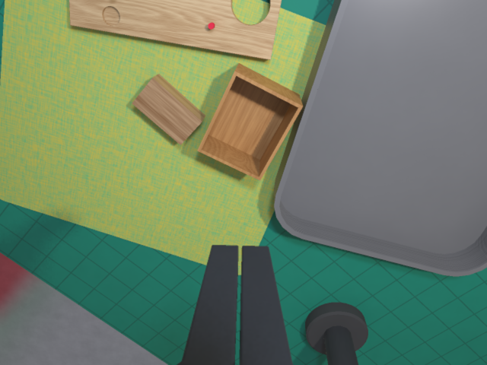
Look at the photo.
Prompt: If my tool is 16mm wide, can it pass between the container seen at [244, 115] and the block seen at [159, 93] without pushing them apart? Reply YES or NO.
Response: NO.

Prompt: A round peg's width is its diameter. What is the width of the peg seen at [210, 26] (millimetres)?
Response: 6

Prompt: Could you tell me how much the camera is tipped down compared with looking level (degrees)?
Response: 64

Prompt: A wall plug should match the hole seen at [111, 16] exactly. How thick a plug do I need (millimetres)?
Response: 19

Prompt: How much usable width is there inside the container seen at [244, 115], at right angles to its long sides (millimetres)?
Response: 69

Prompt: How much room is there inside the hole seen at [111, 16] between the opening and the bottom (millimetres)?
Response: 4

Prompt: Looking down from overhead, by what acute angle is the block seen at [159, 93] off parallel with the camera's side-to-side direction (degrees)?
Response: 43

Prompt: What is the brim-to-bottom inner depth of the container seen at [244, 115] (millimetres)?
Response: 50

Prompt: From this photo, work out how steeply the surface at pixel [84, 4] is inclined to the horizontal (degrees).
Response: 0

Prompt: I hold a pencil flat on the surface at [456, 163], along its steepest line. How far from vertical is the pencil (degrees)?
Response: 90

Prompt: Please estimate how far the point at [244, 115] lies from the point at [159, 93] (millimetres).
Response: 98

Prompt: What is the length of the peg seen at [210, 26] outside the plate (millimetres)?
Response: 9

